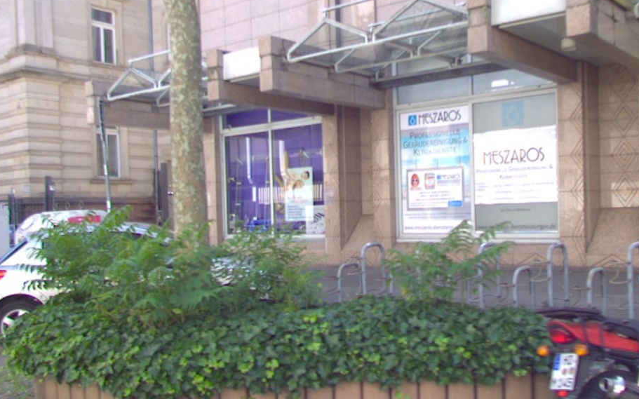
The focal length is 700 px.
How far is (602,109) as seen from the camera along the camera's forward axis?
12.1 metres

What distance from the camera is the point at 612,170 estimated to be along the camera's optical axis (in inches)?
472

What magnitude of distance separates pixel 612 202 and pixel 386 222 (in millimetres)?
4456

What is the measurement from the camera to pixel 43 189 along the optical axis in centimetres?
2679

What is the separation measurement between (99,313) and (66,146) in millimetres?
23323

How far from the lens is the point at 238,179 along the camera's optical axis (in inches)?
721

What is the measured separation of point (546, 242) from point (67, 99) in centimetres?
2127

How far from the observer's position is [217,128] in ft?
58.7

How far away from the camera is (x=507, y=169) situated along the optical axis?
12.7 m

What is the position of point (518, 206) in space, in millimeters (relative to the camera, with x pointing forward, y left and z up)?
(12948, -3754, -127)

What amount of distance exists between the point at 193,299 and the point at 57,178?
2376cm

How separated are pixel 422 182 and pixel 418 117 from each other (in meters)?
1.29

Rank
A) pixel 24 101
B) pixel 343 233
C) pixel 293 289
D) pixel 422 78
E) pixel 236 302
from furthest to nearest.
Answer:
pixel 24 101, pixel 343 233, pixel 422 78, pixel 293 289, pixel 236 302

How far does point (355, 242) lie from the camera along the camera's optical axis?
49.5ft

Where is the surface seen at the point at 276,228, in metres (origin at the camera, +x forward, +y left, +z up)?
(6.14, 0.37, -0.25)

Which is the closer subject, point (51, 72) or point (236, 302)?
point (236, 302)

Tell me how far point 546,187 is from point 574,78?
6.24 ft

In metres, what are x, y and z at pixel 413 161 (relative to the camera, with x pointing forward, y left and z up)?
(14.18, -1.94, 0.75)

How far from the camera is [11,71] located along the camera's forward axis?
27221 mm

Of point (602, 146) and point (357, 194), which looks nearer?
point (602, 146)

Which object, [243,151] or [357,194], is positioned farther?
[243,151]

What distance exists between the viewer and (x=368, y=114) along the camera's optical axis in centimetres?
1557

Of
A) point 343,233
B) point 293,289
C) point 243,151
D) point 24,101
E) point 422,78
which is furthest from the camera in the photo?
point 24,101
